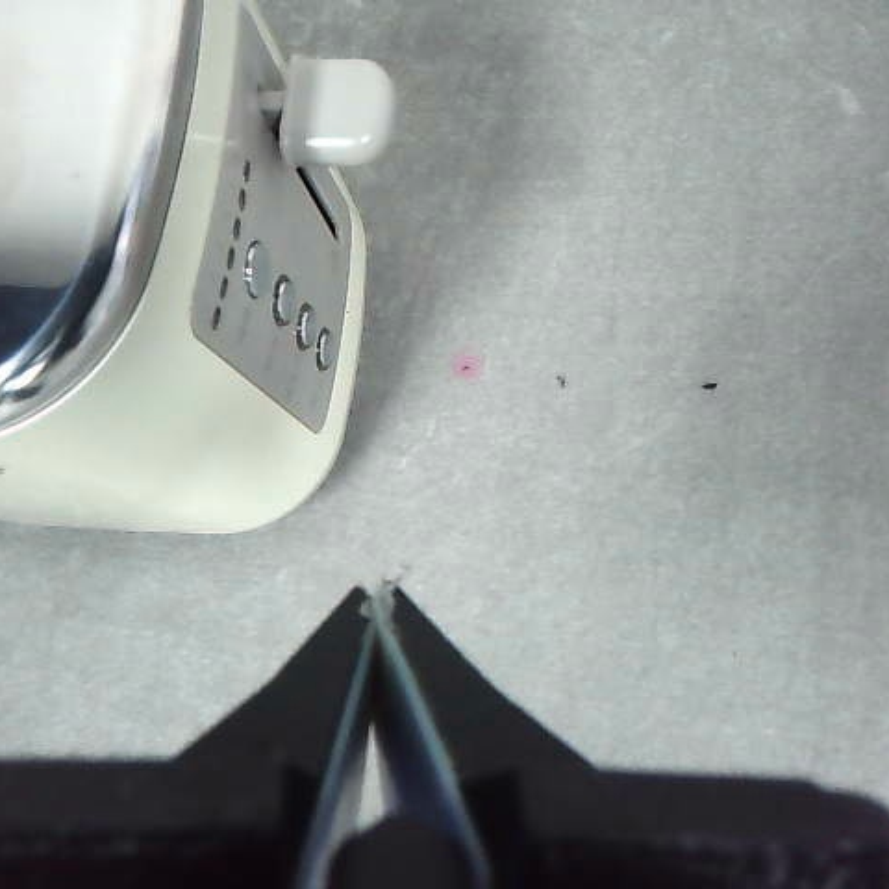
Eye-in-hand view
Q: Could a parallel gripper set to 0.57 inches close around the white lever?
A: no
